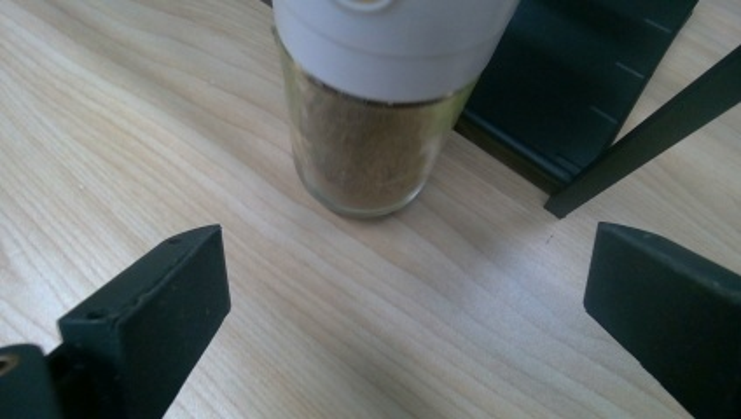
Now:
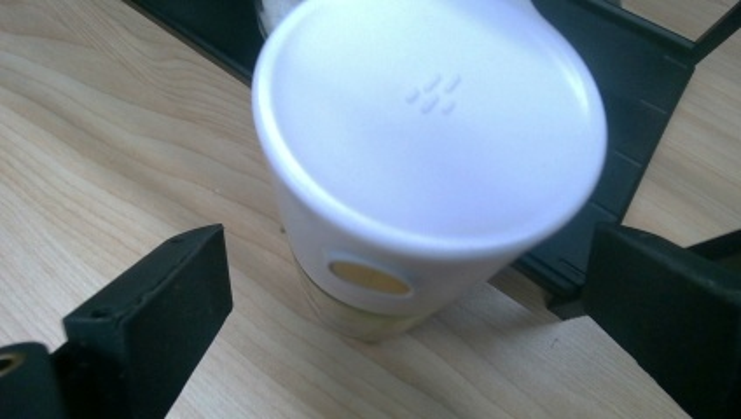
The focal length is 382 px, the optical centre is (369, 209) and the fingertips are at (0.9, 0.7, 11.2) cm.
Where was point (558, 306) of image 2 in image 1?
[554, 204]
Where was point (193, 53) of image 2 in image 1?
out of view
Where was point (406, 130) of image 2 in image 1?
out of view
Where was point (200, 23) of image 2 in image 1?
out of view
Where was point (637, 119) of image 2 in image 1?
[639, 34]
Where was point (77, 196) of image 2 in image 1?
[69, 78]
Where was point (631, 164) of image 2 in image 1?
[634, 76]
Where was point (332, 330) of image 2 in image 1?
[323, 212]
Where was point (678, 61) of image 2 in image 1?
out of view
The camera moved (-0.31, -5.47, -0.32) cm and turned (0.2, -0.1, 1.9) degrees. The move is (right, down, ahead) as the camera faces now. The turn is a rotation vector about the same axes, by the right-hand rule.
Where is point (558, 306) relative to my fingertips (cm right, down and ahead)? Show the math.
Same point in image 1: (554, 204)
Lens distortion: small
Corrected for the turn = (554, 204) rotated by (-0.2, 0.1, -1.9) degrees = (555, 199)
Parallax in y = 199 - 306 = -107 px
Pixels from centre = 199 - 209 = -10 px
Depth = (focal length · move down - pixels from centre · move ahead) / parallax = (382 · (-5.47) - (-10) · (-0.32)) / (-107) = (-2089.54 - 3.2) / (-107) = -2092.74 / (-107) = 19.6 cm
Right of the camera = (x - centre x) · depth / focal length = (558 - 369) · 19.6 / 382 = 9.7 cm
Down from the camera = (y - centre y) · depth / focal length = (306 - 209) · 19.6 / 382 = 5.0 cm
From the fingertips = (right, down, depth) - fingertips = (9.7, 5.0, 19.6) - (0.9, 0.7, 11.2) = (8.8, 4.3, 8.4) cm
Would closing now pinch that exact spot? no
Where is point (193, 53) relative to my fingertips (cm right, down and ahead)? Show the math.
Same point in image 1: out of view, so can't triangulate
Depth ≈ 24.4 cm
Right of the camera ≈ -11.4 cm
Down from the camera ≈ -10.1 cm
From the fingertips = (right, down, depth) - fingertips = (-11.4, -10.1, 24.4) - (0.9, 0.7, 11.2) = (-12.3, -10.8, 13.2) cm
Would closing now pinch that exact spot? no
